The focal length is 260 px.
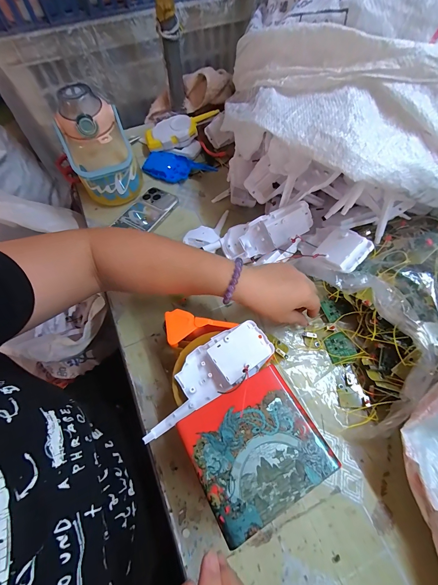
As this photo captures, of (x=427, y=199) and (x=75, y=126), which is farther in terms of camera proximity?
(x=75, y=126)

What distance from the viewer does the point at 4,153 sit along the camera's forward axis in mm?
707

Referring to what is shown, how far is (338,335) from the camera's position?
378mm

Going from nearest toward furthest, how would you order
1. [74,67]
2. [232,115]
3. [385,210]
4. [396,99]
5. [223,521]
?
[223,521] → [396,99] → [385,210] → [232,115] → [74,67]

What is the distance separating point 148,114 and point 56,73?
227 millimetres

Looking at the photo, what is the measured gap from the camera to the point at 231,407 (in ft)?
0.86

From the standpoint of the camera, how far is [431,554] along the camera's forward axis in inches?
10.95

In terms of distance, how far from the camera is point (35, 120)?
678mm

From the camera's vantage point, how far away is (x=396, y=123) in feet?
0.91

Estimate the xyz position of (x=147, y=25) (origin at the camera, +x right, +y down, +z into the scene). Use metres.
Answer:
(-0.155, -0.580, 0.573)

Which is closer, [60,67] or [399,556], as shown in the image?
[399,556]

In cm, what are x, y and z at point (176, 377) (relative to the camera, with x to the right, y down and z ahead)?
(-4.7, 9.4, 29.4)

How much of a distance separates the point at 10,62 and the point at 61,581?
89.6cm

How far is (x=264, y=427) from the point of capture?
25.2 centimetres

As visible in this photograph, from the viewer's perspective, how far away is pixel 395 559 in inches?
10.75

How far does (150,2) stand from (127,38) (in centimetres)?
8.3

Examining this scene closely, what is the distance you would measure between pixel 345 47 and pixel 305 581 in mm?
554

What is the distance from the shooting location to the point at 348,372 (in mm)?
360

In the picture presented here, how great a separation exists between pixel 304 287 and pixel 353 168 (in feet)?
0.46

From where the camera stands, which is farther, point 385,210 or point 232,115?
point 232,115

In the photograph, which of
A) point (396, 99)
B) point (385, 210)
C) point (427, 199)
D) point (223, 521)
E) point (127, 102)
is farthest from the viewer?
point (127, 102)

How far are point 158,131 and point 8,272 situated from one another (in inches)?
18.69

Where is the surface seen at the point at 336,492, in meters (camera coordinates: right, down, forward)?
(0.135, 0.228, 0.301)
